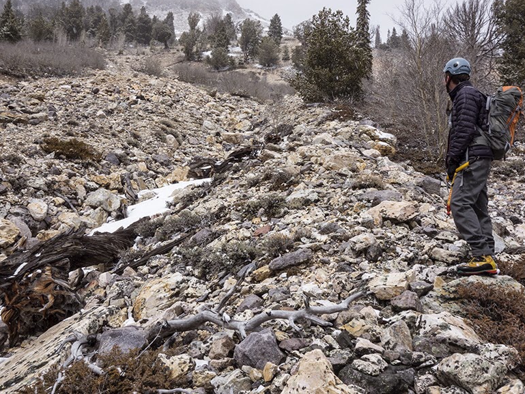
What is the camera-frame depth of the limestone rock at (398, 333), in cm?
210.5
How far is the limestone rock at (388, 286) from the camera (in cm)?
259.8
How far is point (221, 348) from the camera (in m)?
2.25
